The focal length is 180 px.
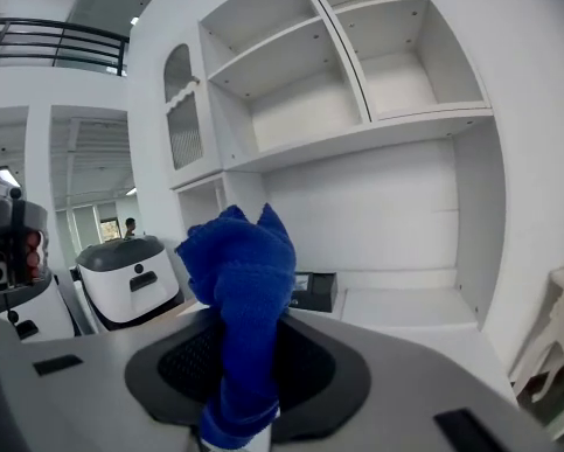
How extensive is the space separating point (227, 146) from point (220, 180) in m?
0.113

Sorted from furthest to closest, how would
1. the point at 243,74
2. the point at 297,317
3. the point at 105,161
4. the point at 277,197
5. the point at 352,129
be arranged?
the point at 105,161 > the point at 277,197 > the point at 243,74 > the point at 352,129 > the point at 297,317

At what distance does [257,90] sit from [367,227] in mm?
649

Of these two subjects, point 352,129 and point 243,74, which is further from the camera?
point 243,74

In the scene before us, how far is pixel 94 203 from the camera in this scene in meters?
3.024

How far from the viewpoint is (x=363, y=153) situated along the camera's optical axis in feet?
1.820

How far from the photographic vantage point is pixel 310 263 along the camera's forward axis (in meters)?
0.717

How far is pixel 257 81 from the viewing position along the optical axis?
1.709 ft

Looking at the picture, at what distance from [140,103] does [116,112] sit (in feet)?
1.527

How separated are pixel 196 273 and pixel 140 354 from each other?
0.170 ft

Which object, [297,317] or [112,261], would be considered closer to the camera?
[297,317]

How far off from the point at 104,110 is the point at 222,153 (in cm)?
182.6

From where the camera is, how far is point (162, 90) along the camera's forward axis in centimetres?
52.0

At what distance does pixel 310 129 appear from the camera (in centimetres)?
60.5

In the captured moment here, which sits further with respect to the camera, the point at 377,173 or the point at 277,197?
the point at 277,197

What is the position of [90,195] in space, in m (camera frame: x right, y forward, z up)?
(-4.839, 2.902, 0.790)

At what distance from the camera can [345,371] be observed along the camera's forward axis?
49mm

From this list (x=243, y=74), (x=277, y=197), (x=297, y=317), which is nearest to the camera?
(x=297, y=317)

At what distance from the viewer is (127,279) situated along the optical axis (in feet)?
2.225

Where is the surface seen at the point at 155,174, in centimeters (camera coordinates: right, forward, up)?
(-93.9, 109.3, 39.5)

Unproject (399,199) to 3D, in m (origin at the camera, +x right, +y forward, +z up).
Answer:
(0.390, 0.542, 0.085)

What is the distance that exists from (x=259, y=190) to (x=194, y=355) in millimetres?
640

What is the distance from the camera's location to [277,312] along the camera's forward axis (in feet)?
0.270
